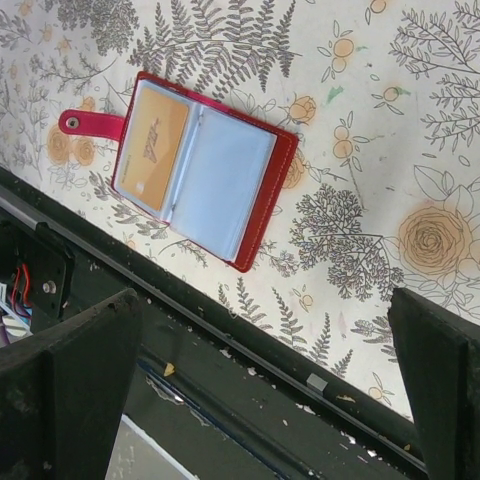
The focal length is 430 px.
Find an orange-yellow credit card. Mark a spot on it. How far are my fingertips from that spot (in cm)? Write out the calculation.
Where the fingertips would meet: pixel (265, 298), depth ≈ 14.9 cm
Orange-yellow credit card: pixel (159, 112), depth ≈ 33.2 cm
Forward = object depth - fingertip depth = 33.2 - 14.9 = 18.3 cm
Right of the fingertips ≈ -8.3 cm
Down from the fingertips ≈ -12.0 cm
Total distance = sqrt(forward^2 + right^2 + down^2) = sqrt(18.3^2 + (-8.3)^2 + (-12.0)^2) = 23.4 cm
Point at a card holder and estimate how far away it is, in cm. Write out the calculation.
Position in the image: (203, 157)
Opposite edges: (146, 212), (197, 94)
Size in the image = sqrt((197 - 146)^2 + (212 - 94)^2) = 129 px
Actual size ≈ 10.1 cm
Distance from the camera = focal length * actual size / size in the image = 430 * 10.1 / 129 = 33.7 cm
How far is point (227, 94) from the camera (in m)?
0.310
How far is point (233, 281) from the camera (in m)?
0.325
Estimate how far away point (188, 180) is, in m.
0.323
